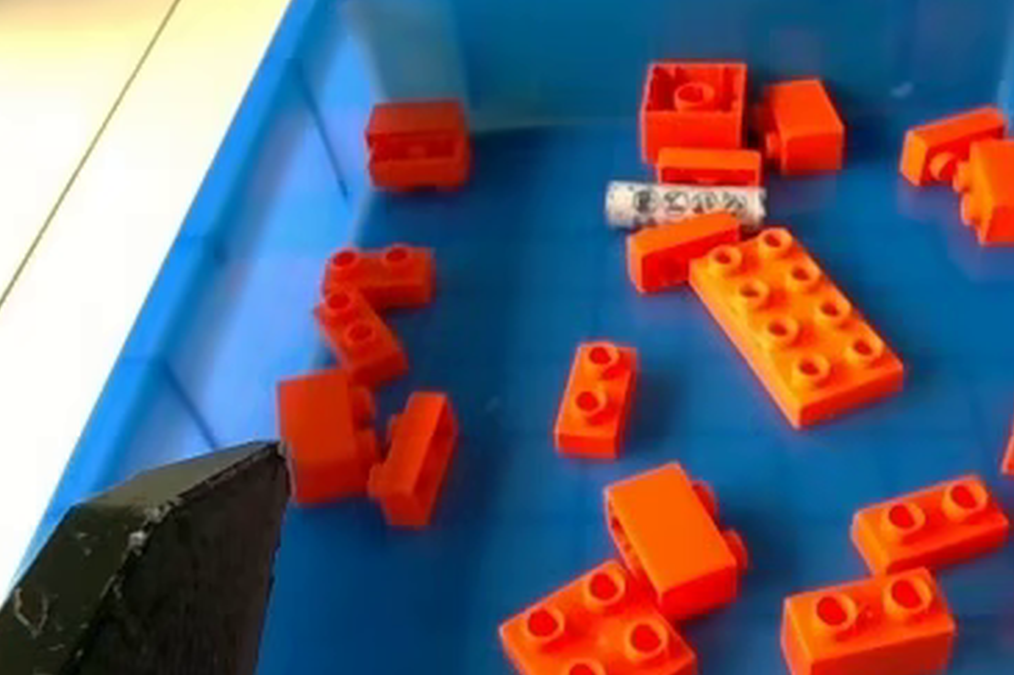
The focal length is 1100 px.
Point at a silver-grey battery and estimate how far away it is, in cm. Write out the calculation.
Pixel: (634, 204)
Opposite edges: (604, 205), (765, 205)
Apparent size = 765 - 604 = 161 px
True size ~ 4.5 cm
Distance from the camera = focal length * true size / apparent size = 1100 * 4.5 / 161 = 30.7 cm
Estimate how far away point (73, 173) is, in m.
0.38
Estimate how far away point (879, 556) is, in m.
0.23
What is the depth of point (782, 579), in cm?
23.8
